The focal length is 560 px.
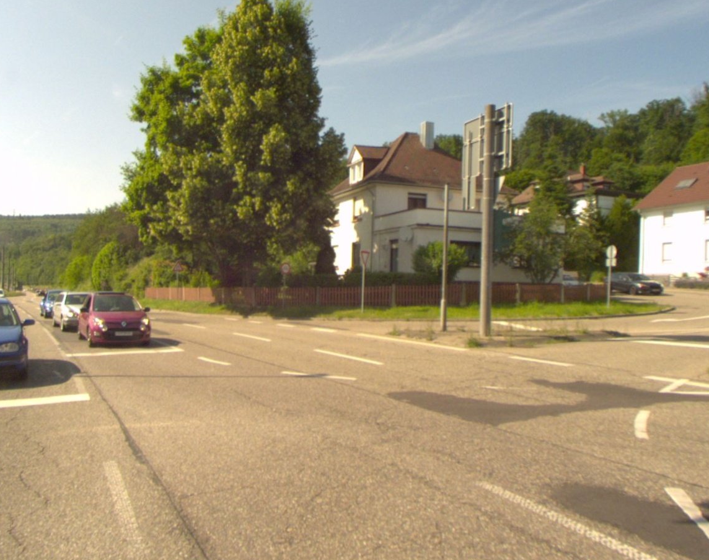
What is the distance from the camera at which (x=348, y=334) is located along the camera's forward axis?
1921 centimetres

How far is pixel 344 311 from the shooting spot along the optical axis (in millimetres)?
26291

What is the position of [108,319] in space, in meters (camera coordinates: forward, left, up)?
(14.18, 6.61, -1.04)

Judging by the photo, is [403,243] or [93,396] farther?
[403,243]

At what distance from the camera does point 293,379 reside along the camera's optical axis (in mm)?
10207

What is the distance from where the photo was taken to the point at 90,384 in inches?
369

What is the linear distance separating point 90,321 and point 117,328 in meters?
0.84

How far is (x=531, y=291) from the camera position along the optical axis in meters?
28.8

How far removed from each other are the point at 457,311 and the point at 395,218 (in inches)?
366

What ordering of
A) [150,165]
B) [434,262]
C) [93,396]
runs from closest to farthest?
[93,396] < [434,262] < [150,165]

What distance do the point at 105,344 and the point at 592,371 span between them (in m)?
11.1

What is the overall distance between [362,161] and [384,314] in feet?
55.6

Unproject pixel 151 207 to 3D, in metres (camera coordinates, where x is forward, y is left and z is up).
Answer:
(28.06, 10.65, 3.77)

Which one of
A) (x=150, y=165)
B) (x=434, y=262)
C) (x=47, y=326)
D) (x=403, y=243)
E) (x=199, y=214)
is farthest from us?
(x=403, y=243)

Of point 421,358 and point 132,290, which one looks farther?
point 132,290

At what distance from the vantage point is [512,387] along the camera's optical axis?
31.8ft

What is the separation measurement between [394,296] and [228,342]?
38.1 feet

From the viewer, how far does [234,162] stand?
27.2 m

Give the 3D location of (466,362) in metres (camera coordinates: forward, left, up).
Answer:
(12.66, -2.30, -1.81)

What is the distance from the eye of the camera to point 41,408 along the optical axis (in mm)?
7418

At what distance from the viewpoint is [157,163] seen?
30781 millimetres

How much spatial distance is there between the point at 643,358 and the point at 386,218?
73.0ft

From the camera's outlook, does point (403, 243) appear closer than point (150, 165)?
No
